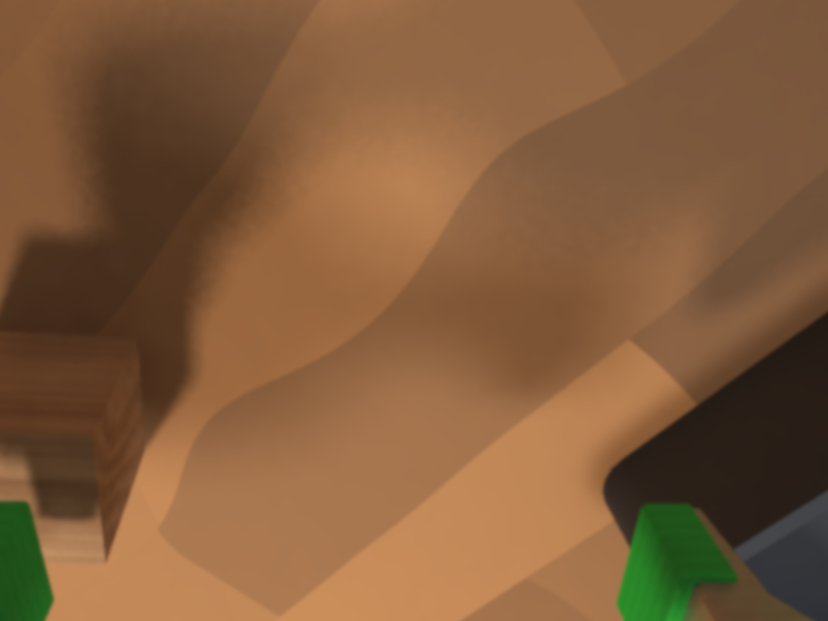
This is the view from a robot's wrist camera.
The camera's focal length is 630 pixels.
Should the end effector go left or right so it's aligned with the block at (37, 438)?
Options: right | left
left
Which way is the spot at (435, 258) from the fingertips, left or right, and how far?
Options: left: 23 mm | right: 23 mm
right: 23 mm
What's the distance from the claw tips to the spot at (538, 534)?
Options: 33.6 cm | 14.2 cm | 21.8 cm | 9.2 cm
9.2 cm
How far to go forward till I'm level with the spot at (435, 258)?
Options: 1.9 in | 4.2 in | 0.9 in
1.9 in
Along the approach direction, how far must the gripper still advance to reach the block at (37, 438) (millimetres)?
12 mm
